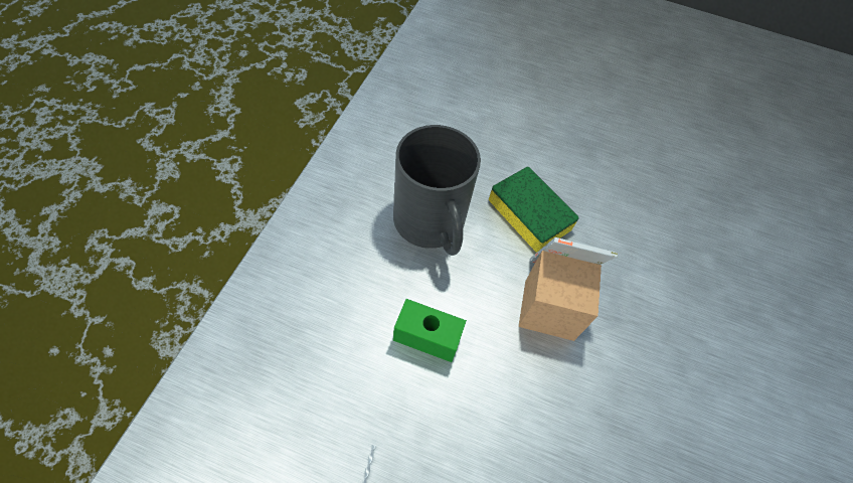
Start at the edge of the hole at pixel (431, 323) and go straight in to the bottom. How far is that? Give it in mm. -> 33 millimeters.
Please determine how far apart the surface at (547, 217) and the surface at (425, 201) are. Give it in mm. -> 156 millimeters.
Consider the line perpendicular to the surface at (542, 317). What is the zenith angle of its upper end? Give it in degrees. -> 90°.
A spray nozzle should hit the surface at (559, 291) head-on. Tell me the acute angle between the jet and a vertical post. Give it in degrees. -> 0°.
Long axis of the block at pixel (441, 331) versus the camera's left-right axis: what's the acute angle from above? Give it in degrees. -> 20°.
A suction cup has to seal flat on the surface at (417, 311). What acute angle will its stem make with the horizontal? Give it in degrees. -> 90°.
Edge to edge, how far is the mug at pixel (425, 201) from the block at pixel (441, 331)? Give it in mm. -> 61 millimeters.
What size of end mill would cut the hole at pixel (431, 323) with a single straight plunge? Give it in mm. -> 16 millimeters.
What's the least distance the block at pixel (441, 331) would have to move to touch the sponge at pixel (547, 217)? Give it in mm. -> 132 millimeters.
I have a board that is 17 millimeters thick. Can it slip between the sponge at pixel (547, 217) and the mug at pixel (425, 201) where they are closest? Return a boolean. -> True
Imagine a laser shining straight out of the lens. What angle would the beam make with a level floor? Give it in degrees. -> 59°.
